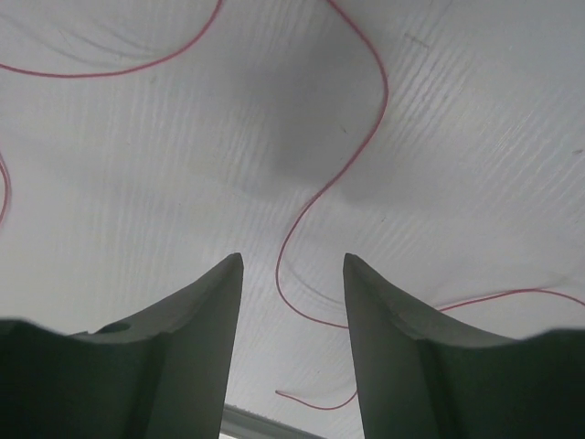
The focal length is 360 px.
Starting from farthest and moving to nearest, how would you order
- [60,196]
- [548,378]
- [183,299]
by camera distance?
1. [60,196]
2. [183,299]
3. [548,378]

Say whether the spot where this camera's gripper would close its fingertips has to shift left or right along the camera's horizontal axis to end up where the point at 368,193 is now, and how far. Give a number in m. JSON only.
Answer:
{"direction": "right", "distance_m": 0.037}

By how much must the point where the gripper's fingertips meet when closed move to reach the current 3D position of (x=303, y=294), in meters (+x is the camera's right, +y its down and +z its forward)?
(0.007, 0.023, 0.057)

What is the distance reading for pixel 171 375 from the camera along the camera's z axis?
6.8 centimetres

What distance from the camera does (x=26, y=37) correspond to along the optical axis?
15.1 centimetres

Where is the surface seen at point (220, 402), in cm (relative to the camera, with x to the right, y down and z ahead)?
(-2.3, 5.7, 11.2)

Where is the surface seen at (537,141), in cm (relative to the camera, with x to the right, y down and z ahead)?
(10.4, -3.5, 15.1)

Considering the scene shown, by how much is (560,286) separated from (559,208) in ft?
0.160

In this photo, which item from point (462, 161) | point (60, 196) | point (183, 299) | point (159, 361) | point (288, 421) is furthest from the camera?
point (288, 421)

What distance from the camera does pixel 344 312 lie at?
0.692ft

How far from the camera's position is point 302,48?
142mm

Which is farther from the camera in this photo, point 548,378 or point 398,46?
point 398,46

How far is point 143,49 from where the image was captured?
0.148 meters

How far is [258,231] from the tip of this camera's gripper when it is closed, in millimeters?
45

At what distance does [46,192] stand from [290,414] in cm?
22.2

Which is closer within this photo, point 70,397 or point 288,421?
point 70,397

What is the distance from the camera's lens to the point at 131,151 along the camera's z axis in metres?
0.172

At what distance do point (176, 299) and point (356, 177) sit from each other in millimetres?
104

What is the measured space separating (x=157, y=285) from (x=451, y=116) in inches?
7.17

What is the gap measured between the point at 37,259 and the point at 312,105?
18.9 centimetres

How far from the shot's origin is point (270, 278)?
203mm

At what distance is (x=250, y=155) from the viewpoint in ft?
0.548

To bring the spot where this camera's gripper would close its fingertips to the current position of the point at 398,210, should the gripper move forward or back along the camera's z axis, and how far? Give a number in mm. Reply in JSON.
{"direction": "forward", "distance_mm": 25}

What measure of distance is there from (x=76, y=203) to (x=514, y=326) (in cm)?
25.5

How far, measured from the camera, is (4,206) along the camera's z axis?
0.196m

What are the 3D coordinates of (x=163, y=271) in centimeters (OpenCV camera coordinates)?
(-7.6, 2.8, 20.8)
